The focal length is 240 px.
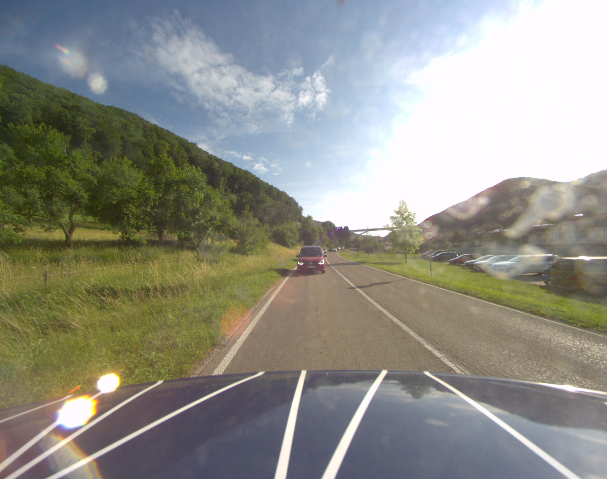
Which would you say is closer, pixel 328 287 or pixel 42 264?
pixel 328 287

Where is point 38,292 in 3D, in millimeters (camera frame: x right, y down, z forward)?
(-7077, 1423, 6322)

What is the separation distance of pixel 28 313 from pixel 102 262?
8622 mm

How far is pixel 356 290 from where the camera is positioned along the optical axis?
9.30 metres

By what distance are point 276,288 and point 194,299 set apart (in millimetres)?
3741

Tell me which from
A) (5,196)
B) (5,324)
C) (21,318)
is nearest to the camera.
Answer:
(5,324)

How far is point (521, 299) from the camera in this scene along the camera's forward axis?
8784 millimetres

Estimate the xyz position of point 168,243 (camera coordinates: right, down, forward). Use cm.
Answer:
(-1246, 45, 2203)

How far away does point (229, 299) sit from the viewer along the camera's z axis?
23.8ft

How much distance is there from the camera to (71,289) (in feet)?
23.2

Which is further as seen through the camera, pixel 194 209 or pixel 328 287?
pixel 194 209

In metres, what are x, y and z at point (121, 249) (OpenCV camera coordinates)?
(-12.83, 0.75, 16.83)

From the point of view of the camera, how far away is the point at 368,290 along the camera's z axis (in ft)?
30.4

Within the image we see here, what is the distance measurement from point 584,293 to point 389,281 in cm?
960

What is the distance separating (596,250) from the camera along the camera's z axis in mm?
30494

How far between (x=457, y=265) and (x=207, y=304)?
3340 cm

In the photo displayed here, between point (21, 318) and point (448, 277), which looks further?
point (448, 277)

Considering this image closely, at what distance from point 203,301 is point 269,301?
2070 mm

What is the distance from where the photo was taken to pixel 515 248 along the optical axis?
4497 cm

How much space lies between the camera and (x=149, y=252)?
1648 cm

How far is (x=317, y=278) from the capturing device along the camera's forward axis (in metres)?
13.4

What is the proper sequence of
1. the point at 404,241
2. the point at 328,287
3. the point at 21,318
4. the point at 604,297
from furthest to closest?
the point at 404,241, the point at 604,297, the point at 328,287, the point at 21,318

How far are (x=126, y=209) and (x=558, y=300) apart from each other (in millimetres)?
24140
